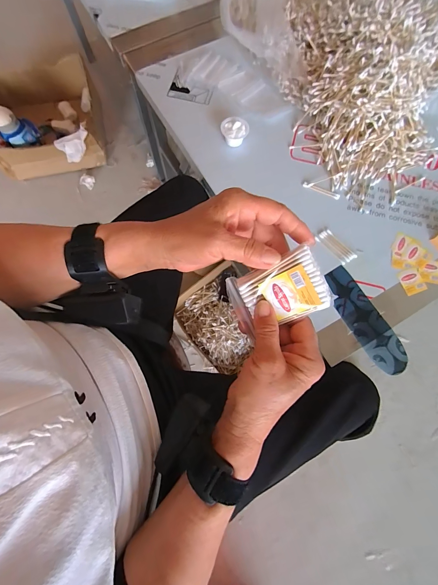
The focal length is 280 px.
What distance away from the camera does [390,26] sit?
1.692ft

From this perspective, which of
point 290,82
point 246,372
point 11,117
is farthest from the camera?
point 11,117

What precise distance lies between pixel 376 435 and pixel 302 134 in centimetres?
84.0

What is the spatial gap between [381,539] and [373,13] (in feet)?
4.068

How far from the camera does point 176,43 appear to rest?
2.106 feet

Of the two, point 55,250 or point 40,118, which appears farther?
point 40,118

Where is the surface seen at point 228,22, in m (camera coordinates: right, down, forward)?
(0.019, -0.541, 0.557)

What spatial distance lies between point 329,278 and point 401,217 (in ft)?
0.622

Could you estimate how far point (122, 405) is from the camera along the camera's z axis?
0.264 metres

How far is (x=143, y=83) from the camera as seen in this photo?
60.8 cm

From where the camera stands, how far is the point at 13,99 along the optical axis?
3.518ft

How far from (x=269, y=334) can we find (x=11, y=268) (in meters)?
0.233

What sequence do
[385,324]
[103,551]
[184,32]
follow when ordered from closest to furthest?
[103,551]
[385,324]
[184,32]

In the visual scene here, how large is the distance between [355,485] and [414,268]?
65.3 cm

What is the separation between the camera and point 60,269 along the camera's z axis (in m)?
0.254

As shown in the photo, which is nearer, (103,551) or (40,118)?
(103,551)

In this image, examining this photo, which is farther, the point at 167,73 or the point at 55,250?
the point at 167,73

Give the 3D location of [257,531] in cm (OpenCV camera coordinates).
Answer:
(10.4, 64.6, 75.3)

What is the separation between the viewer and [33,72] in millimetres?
1023

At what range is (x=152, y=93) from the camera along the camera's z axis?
60.3cm

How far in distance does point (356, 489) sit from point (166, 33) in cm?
126.8

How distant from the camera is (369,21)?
1.688ft

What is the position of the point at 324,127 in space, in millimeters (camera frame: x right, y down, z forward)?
(205, -321, 542)
